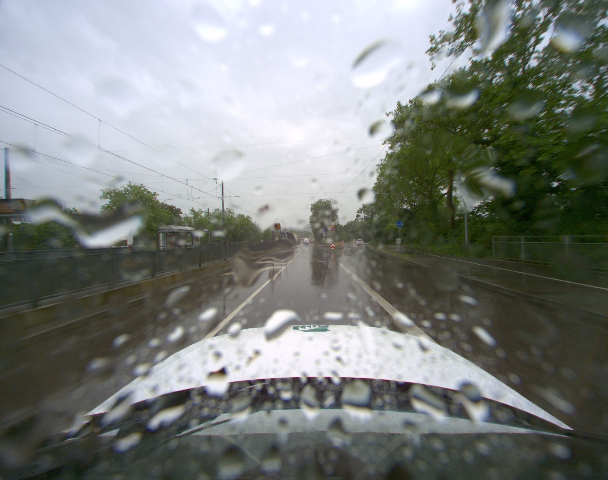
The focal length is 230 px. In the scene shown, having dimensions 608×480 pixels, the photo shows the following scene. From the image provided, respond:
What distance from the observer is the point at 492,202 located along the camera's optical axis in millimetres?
12910

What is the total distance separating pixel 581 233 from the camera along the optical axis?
9787 mm

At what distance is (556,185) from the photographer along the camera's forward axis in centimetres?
1133

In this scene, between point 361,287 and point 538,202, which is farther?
point 538,202

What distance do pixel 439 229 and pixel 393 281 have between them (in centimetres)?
1730

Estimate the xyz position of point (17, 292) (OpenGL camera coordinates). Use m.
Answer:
(-4.73, -0.86, -3.69)

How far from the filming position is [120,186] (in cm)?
3969

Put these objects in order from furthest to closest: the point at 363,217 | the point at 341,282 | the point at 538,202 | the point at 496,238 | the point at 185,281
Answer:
the point at 363,217
the point at 341,282
the point at 496,238
the point at 538,202
the point at 185,281

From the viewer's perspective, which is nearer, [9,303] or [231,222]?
[9,303]

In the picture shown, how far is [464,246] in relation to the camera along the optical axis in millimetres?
16936

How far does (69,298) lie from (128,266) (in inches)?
61.6

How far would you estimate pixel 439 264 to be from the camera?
12009 mm

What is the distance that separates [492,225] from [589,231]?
7.70 m

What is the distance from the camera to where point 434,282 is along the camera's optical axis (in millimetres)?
8203

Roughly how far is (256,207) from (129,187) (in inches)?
1024

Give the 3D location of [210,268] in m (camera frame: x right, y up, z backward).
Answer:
(-4.46, -1.34, -10.37)

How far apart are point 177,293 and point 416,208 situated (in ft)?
112

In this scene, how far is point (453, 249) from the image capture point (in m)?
17.7

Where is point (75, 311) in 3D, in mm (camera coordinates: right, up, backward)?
(-4533, -1389, -4422)

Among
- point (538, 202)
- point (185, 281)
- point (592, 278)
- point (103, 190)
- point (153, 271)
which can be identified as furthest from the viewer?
point (103, 190)

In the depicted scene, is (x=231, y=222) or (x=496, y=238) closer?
(x=496, y=238)

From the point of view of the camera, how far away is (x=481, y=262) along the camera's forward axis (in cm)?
1174

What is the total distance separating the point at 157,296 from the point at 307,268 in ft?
77.4
